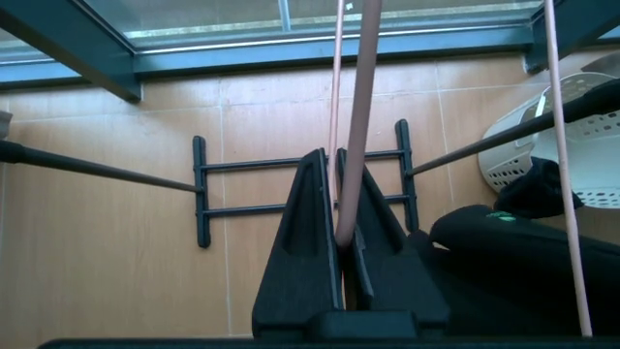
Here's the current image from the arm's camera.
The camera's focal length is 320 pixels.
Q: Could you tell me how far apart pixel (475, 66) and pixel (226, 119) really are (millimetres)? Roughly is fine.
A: 959
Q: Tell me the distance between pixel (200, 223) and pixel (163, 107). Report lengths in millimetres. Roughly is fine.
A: 465
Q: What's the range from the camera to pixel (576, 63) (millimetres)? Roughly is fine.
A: 1196
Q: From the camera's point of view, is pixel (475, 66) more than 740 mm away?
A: yep
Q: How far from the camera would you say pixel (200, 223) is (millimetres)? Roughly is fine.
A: 1108
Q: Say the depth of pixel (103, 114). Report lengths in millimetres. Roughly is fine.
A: 1192
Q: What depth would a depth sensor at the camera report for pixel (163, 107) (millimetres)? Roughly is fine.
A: 1189
